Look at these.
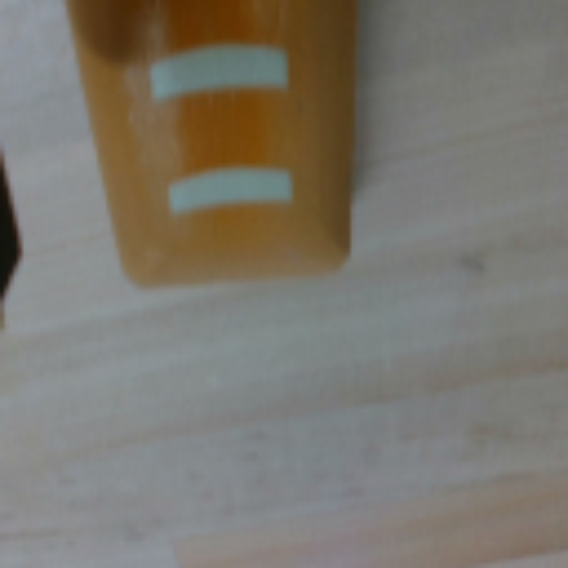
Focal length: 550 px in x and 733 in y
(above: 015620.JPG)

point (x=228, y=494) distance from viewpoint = 17.6 cm.
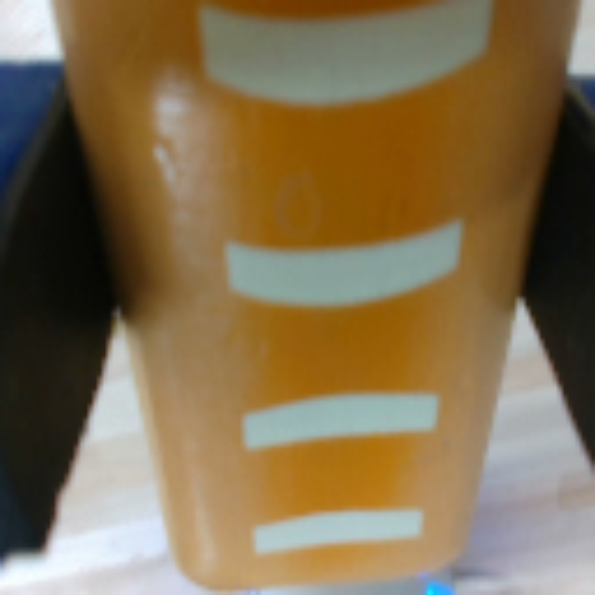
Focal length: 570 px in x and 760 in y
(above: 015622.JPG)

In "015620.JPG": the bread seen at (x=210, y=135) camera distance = 9.0 cm.
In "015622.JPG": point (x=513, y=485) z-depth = 39.1 cm.
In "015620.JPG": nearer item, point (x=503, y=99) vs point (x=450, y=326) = Point (x=503, y=99).
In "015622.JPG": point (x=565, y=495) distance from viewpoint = 38.6 cm.
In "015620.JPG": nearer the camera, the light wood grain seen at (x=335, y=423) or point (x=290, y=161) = Point (x=290, y=161).
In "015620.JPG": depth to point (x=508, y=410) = 16.1 cm.
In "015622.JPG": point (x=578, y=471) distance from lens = 37.5 cm.
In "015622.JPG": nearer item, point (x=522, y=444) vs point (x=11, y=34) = Point (x=11, y=34).
